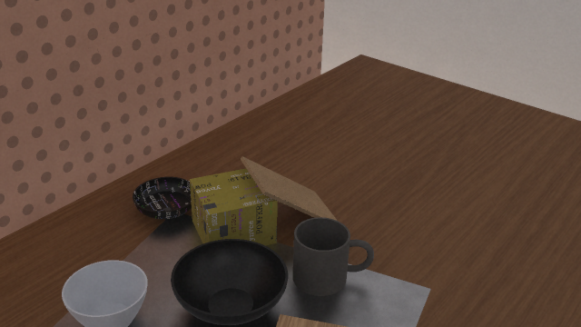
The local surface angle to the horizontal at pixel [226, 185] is 0 degrees.
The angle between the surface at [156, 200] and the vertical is 90 degrees.
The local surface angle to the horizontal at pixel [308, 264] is 90 degrees.
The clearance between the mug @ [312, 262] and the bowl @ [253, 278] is 2.2 centimeters.
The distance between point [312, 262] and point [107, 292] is 28.6 centimeters.
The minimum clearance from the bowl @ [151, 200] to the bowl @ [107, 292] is 16.0 centimeters.
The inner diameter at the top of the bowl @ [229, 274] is 15.0 centimeters.
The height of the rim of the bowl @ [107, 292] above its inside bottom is 5.5 centimeters.
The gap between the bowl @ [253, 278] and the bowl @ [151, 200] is 13.6 centimeters.
